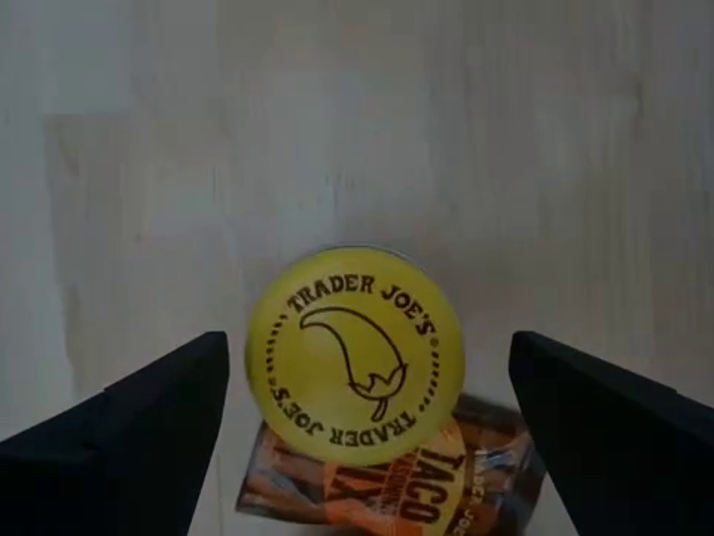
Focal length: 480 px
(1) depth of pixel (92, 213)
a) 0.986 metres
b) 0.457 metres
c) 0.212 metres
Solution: c) 0.212 metres
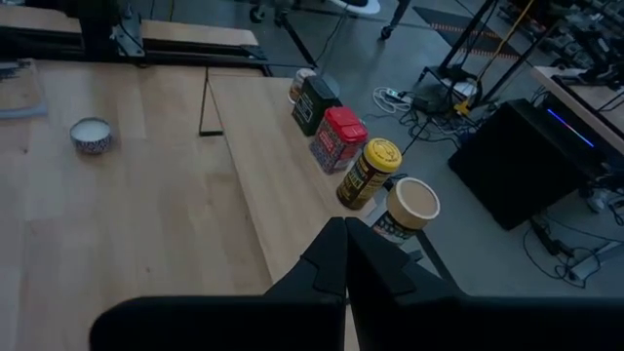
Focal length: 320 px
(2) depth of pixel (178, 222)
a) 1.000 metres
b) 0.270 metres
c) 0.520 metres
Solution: c) 0.520 metres
